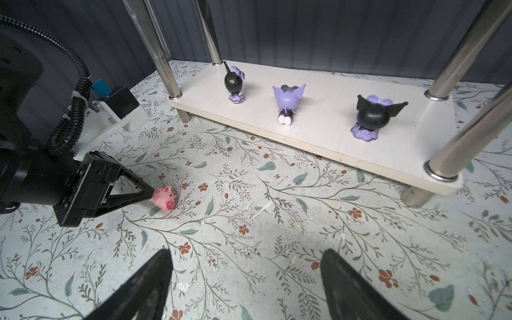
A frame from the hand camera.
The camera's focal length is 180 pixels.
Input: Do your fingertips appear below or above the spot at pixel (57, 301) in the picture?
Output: The fingertips appear above the spot at pixel (57, 301) in the picture.
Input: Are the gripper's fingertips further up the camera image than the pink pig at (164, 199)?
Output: No.
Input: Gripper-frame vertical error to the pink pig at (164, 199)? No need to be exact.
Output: It's 10 cm down in the gripper's frame.
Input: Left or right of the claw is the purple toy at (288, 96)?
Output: Should be right.
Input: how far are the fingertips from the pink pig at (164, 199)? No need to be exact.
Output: Roughly 23 cm.
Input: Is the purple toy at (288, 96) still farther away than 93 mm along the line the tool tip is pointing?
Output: Yes
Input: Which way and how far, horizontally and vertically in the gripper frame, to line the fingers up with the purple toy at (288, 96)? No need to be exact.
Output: Shift 7 cm right and 4 cm up.
